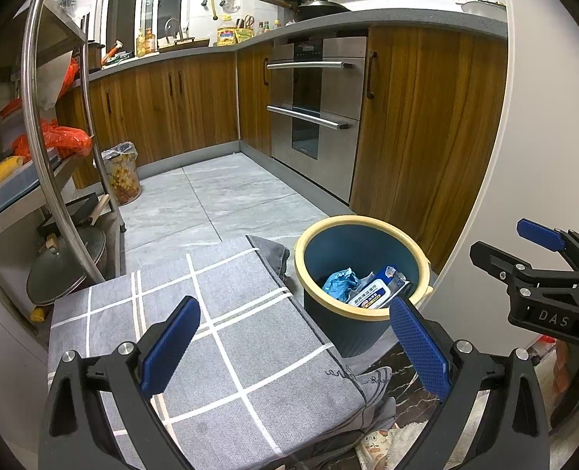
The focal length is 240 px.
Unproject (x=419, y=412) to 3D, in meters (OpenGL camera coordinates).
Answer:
(0.310, -0.429, -0.380)

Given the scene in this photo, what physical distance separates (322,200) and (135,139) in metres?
1.219

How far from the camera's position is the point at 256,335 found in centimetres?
33.1

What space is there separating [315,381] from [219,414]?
13.7 cm

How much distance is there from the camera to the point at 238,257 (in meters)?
0.464

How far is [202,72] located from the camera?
116.1 centimetres

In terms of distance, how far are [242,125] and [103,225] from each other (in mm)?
1114

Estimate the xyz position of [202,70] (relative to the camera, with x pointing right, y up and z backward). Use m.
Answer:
(-0.558, 1.043, -1.150)

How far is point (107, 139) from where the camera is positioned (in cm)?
105.1

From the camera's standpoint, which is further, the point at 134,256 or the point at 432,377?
the point at 134,256

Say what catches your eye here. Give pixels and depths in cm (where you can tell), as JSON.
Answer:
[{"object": "grey checked cloth", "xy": [227, 327], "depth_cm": 34.1}, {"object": "white wipes pack", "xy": [369, 297], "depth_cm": 47.5}, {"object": "steel shelf rack", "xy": [38, 136]}, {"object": "grey tiled floor", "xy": [219, 197], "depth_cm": 113.5}, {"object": "white wall", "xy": [526, 136]}, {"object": "patterned liner", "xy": [121, 174], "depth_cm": 100.1}]

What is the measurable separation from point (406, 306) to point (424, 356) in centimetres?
2.8

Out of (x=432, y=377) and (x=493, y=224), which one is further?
(x=493, y=224)

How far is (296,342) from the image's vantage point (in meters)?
0.322

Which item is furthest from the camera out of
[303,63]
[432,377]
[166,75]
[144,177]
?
[144,177]

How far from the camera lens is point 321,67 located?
0.642 meters

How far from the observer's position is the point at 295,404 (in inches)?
9.63

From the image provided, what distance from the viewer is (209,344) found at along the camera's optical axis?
0.315 m
